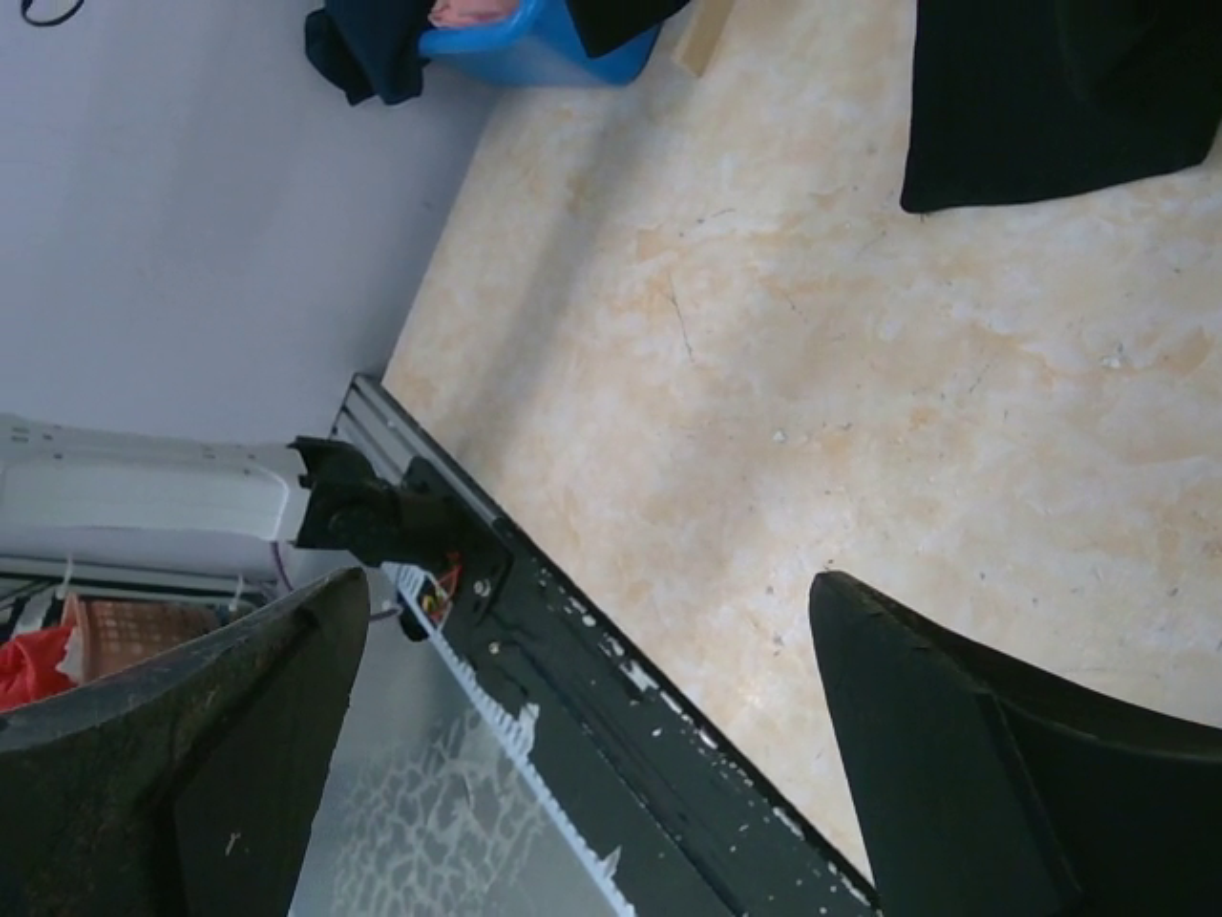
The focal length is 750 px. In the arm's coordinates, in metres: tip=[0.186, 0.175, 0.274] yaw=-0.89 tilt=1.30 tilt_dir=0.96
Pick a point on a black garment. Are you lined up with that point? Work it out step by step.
Black garment: pixel (1045, 100)
Spot straight below the gripper: (1018, 641)
Offset right in the image ≈ 0.056 m
Offset up in the image ≈ 0.248 m
Image right, in the arm's axes = (cos(yaw), sin(yaw)) = (cos(-0.89), sin(-0.89)) = (0.629, -0.777)
Image up, in the arm's axes = (-sin(yaw), cos(yaw)) = (0.777, 0.629)
Move = offset right · image right + offset up · image up = 0.056 · (0.629, -0.777) + 0.248 · (0.777, 0.629) = (0.228, 0.112) m
Target = tip + move = (0.186, 0.175) + (0.228, 0.112) = (0.414, 0.287) m
Distance to move = √(0.228² + 0.112²) = 0.254 m
Lined up (within 0.02 m)? 0.254 ≥ 0.02, so no
